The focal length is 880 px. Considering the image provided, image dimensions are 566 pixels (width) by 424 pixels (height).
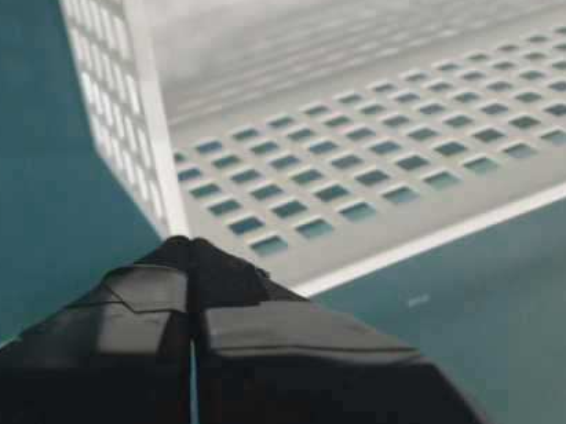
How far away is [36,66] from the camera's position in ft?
1.03

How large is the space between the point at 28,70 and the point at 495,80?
18.0 centimetres

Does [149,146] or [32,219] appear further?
[32,219]

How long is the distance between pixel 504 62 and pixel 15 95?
0.649 ft

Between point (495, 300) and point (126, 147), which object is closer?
point (126, 147)

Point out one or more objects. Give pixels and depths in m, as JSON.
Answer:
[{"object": "basket", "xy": [401, 157], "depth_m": 0.303}]

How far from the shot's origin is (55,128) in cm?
32.5

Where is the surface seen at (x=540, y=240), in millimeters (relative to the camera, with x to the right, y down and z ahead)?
(131, 15, 461)

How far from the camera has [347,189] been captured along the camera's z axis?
0.29 m

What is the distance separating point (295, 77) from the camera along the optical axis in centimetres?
36.3

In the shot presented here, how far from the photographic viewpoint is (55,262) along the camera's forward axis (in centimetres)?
34.3

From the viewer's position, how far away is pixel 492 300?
45.9cm

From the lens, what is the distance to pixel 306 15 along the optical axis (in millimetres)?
357

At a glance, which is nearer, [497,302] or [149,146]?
[149,146]

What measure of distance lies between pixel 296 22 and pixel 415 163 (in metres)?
0.09

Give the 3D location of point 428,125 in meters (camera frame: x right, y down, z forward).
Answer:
(0.053, -0.031, 0.323)

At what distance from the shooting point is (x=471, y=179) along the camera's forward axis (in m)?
0.28
